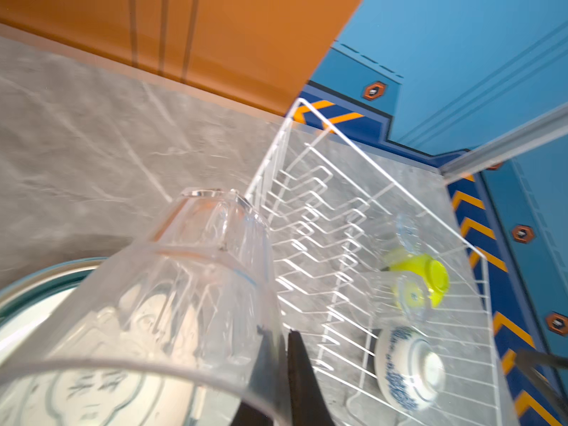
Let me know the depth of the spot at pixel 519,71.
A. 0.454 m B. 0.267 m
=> A.
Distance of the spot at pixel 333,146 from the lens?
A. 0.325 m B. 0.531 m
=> B.
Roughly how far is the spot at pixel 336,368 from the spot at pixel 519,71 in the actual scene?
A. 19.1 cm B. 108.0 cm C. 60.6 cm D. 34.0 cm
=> C.
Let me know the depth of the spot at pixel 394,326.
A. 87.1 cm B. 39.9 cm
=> B.
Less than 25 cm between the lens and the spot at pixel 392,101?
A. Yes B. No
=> B.
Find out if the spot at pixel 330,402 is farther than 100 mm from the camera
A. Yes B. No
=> A.
